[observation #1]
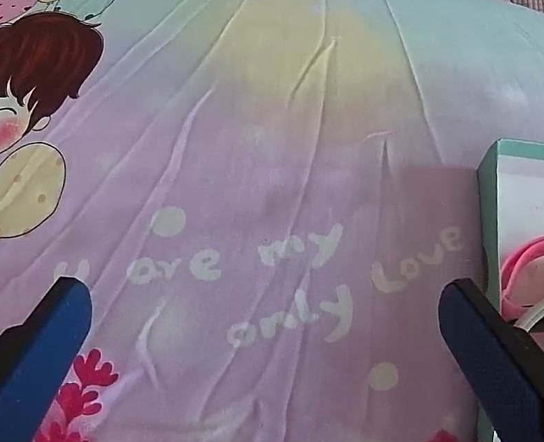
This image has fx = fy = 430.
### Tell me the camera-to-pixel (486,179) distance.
21.1 centimeters

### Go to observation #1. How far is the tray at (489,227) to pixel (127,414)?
19.9 centimeters

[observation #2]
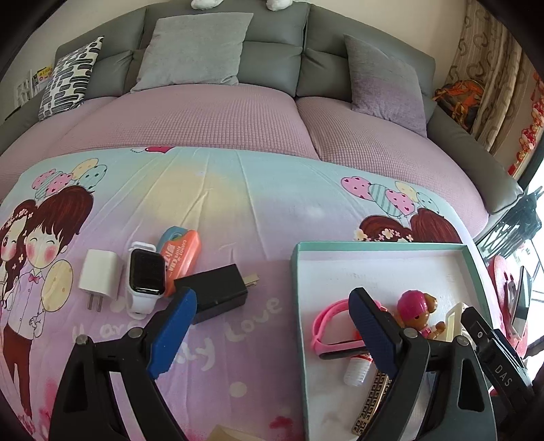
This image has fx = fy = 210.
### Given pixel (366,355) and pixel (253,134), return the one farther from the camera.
Pixel (253,134)

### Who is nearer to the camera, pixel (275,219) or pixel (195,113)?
Pixel (275,219)

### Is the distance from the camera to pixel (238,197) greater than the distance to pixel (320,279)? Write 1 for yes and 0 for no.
1

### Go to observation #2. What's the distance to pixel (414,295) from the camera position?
15.8 centimeters

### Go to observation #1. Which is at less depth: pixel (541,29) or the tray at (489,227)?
The tray at (489,227)

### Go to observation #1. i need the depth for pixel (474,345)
9.3 centimeters

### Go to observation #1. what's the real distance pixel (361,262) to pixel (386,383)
6.3 centimeters

